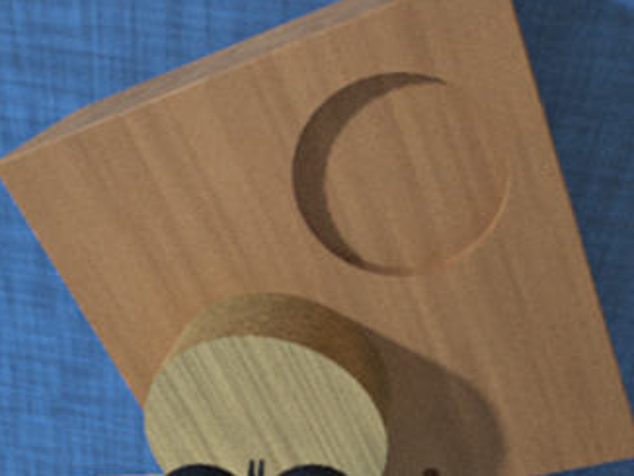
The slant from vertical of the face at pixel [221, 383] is 90°.
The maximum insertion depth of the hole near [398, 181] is 4mm.
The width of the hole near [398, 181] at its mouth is 43mm.
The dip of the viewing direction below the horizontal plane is 63°.
